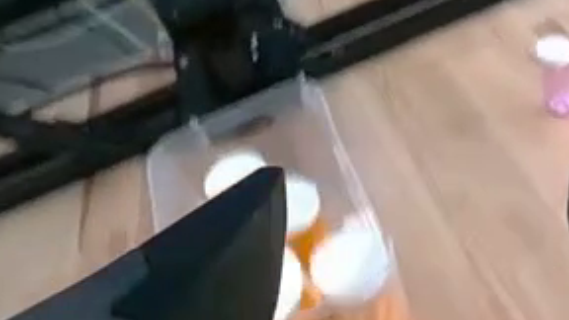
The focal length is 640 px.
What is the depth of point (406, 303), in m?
0.407
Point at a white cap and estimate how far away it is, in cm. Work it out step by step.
Pixel: (352, 265)
Endpoints: (314, 285), (388, 248)
Apparent size = √((388 - 314)² + (285 - 248)²) = 83 px
True size ≈ 4.7 cm
Depth = focal length · true size / apparent size = 640 · 4.7 / 83 = 36.2 cm
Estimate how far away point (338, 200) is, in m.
0.490
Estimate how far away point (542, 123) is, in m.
0.511
